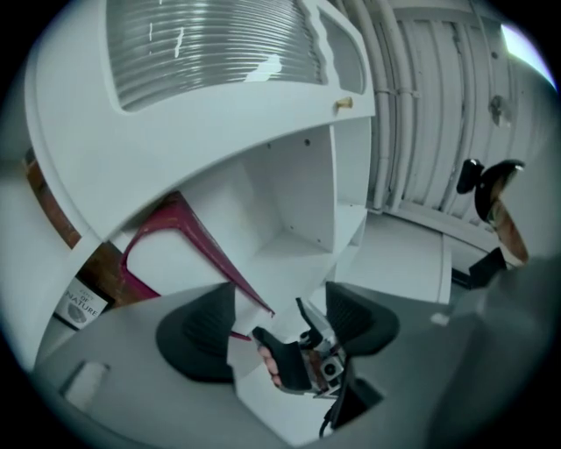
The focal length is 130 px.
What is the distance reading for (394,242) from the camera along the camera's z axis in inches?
40.75

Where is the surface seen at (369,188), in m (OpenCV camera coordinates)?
(0.988, -0.331, 1.318)

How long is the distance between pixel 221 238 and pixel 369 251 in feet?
3.969

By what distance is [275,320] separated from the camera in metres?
0.316

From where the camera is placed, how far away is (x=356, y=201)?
23.34 inches

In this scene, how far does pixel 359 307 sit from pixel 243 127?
0.466 ft

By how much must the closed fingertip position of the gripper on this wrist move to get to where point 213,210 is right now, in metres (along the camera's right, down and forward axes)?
(-0.198, -0.077, 0.236)

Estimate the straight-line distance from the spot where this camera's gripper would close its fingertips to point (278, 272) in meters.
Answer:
0.349

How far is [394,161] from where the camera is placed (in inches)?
43.94

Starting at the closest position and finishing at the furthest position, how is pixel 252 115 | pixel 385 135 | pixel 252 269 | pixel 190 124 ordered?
pixel 190 124, pixel 252 115, pixel 252 269, pixel 385 135

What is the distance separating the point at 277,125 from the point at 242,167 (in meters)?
0.279

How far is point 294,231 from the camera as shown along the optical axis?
53.3cm

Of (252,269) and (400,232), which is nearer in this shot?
(252,269)

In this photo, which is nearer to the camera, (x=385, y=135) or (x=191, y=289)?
(x=191, y=289)

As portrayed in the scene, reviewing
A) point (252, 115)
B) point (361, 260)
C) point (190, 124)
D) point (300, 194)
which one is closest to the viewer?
point (190, 124)

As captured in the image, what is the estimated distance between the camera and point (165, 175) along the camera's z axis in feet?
0.227

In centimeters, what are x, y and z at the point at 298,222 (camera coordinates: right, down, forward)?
(6.0, 1.4, 47.3)

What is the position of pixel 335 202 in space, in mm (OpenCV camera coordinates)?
(129, -39, 305)

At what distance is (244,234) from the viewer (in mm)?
448

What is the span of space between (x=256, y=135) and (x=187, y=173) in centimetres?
6.6

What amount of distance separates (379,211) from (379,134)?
71.5cm

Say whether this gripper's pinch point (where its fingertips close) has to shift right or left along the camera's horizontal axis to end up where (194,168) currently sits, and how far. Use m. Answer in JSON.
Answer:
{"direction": "left", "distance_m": 0.070}

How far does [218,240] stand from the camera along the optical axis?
383 mm

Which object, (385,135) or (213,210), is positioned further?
(385,135)

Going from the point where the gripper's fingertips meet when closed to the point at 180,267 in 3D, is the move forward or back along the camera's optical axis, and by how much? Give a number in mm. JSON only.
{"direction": "back", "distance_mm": 34}

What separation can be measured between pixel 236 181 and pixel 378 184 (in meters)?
1.182

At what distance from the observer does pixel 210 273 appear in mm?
95
